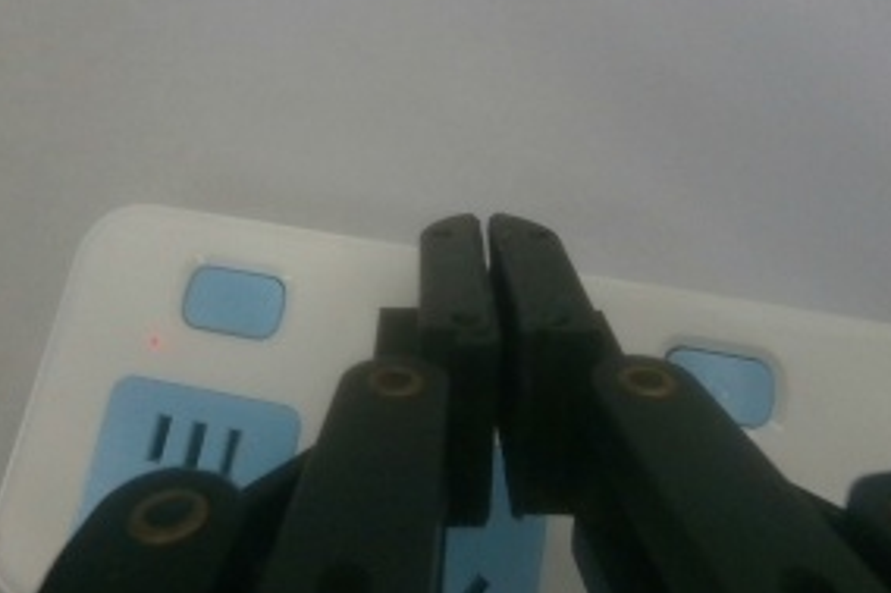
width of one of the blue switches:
1.1 cm
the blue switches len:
1.8 cm
